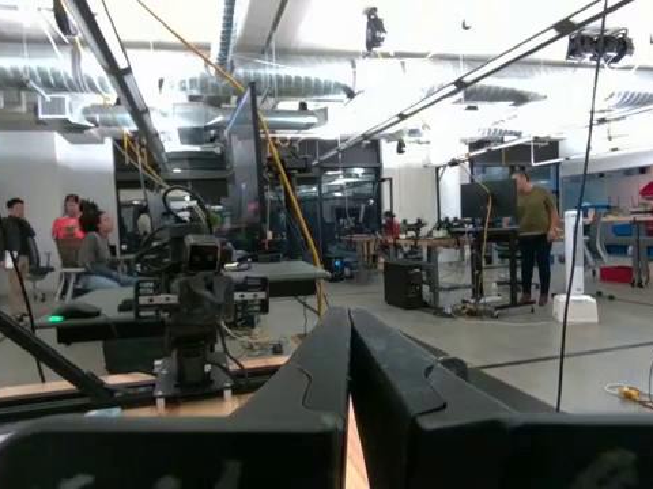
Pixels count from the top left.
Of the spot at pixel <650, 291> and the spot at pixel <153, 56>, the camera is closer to the spot at pixel <153, 56>.
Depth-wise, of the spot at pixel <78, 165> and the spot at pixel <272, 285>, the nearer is the spot at pixel <272, 285>.
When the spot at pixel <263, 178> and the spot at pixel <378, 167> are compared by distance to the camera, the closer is the spot at pixel <263, 178>.
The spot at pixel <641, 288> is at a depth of 5.80 metres.
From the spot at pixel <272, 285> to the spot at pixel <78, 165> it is 4.84 metres.
